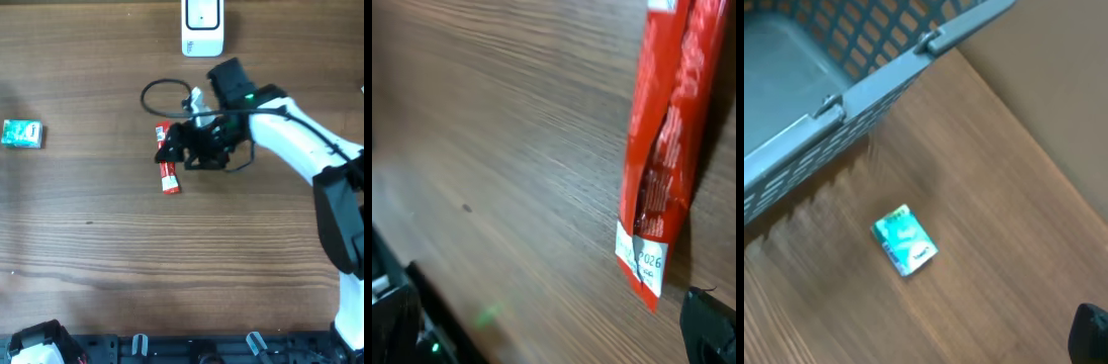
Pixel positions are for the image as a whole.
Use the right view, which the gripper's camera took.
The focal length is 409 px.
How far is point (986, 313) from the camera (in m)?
0.520
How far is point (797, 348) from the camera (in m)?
0.430
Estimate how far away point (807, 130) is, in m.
0.214
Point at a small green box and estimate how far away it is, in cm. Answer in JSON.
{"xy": [904, 241], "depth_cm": 49.3}
